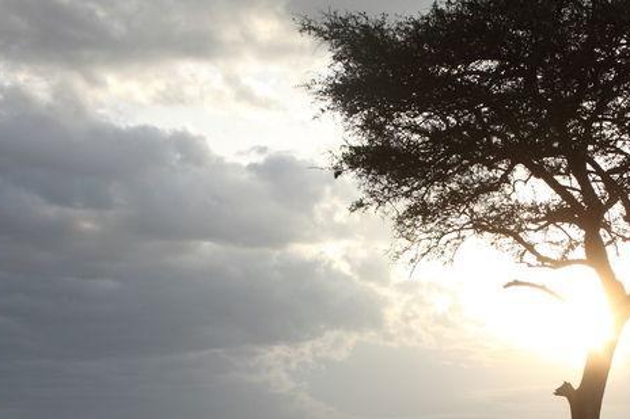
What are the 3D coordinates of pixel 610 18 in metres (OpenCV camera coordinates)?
(4.82, -3.12, 17.32)

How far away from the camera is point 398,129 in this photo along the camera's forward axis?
19.3 metres

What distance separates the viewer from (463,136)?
18.6 metres

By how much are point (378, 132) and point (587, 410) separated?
248 inches

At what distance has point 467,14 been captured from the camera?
18373 mm

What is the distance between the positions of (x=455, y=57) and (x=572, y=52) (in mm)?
2021

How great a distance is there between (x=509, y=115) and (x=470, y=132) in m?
0.77

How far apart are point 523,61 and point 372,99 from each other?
275 cm

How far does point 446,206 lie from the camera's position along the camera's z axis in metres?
19.4

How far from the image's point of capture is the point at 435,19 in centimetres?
1876

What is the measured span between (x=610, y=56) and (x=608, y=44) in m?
0.23

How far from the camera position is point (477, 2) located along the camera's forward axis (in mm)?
18415

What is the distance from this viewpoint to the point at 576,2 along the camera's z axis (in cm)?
1773

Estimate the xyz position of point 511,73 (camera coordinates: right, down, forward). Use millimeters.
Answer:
(3373, -2324, 18194)

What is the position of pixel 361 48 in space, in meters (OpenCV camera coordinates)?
(0.84, -2.88, 19.04)

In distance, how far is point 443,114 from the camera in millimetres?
18820

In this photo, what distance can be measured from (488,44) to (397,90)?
5.74 ft

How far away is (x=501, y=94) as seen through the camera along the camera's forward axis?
59.6ft
